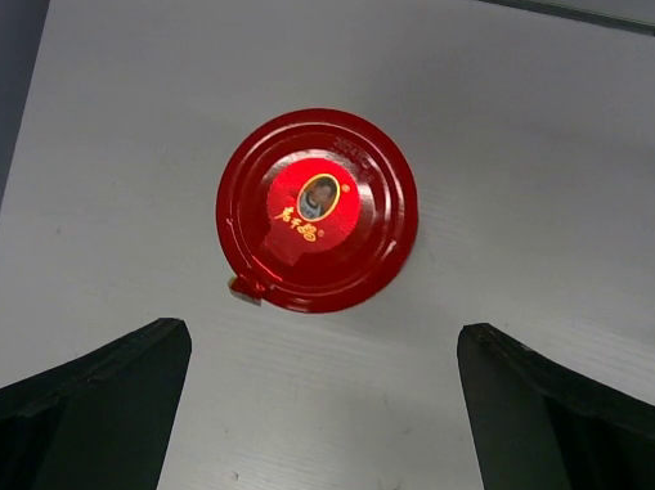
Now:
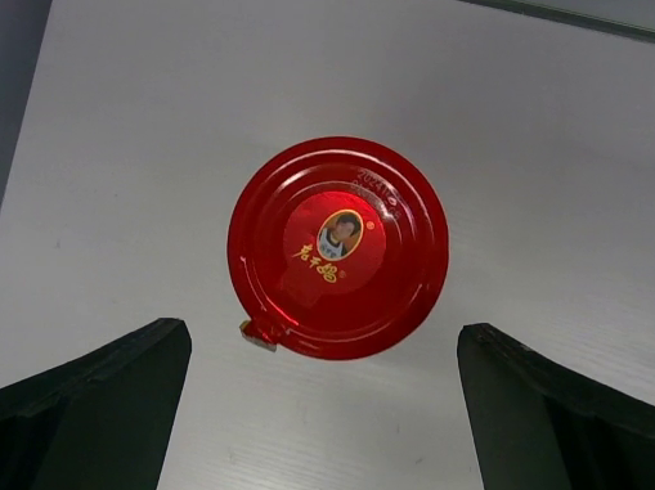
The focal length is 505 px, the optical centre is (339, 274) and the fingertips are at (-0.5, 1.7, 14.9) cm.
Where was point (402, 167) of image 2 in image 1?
[376, 137]
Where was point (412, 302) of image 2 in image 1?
[385, 258]
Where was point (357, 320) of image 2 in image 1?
[335, 275]
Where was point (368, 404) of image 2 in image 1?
[357, 378]
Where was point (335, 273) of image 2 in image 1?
[314, 233]
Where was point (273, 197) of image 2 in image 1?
[257, 164]
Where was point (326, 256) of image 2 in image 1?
[305, 217]
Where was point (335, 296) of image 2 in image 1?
[314, 253]
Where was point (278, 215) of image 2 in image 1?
[261, 180]
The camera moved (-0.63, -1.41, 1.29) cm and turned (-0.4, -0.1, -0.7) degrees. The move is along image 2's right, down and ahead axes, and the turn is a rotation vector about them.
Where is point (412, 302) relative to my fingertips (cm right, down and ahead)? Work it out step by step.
Match in image 1: (385, 258)
Lens distortion: small
Corrected for the turn = (385, 258) rotated by (0.4, 0.1, 0.7) degrees = (386, 255)
Disparity in y = 255 - 302 = -47 px
Pixels from centre = 255 - 274 = -19 px
Depth = (focal length × move down - pixels from centre × move ahead) / disparity = (505 × (-1.41) - (-19) × 1.29) / (-47) = (-712.05 - (-24.51)) / (-47) = -687.54 / (-47) = 14.6 cm
Right of the camera = (x - centre x) × depth / focal length = (412 - 339) × 14.6 / 505 = 2.1 cm
Down from the camera = (y - centre y) × depth / focal length = (302 - 274) × 14.6 / 505 = 0.8 cm
From the fingertips = (right, down, depth) - fingertips = (2.1, 0.8, 14.6) - (-0.5, 1.7, 14.9) = (2.6, -0.9, -0.3) cm
Would closing now pinch that exact spot? maybe
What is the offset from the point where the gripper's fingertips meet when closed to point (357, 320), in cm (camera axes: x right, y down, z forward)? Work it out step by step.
Match in image 1: (335, 275)
Lens distortion: small
Corrected for the turn = (335, 275) rotated by (0.4, 0.1, 0.7) degrees = (336, 271)
Disparity in y = 271 - 320 = -49 px
Pixels from centre = 271 - 274 = -3 px
Depth = (focal length × move down - pixels from centre × move ahead) / disparity = (505 × (-1.41) - (-3) × 1.29) / (-49) = (-712.05 - (-3.87)) / (-49) = -708.18 / (-49) = 14.5 cm
Right of the camera = (x - centre x) × depth / focal length = (357 - 339) × 14.5 / 505 = 0.5 cm
Down from the camera = (y - centre y) × depth / focal length = (320 - 274) × 14.5 / 505 = 1.3 cm
From the fingertips = (right, down, depth) - fingertips = (0.5, 1.3, 14.5) - (-0.5, 1.7, 14.9) = (1.0, -0.4, -0.4) cm
Would closing now pinch that exact spot? yes
